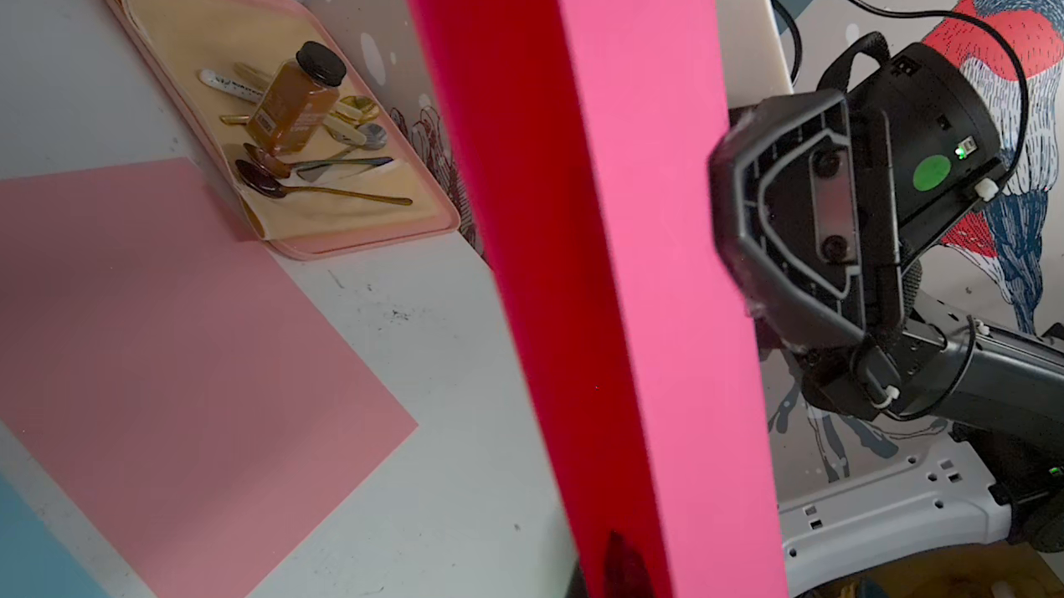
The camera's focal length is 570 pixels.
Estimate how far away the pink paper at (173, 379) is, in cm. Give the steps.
Real size ≈ 29.6 cm
Edges: (0, 182), (308, 533)
Size in pixels = √((308 - 0)² + (533 - 182)²) = 467 px
Distance = focal length · real size / size in pixels = 570 · 29.6 / 467 = 36.1 cm
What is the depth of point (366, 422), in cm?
45.6
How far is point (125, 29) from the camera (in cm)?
52.7
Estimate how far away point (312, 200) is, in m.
0.562
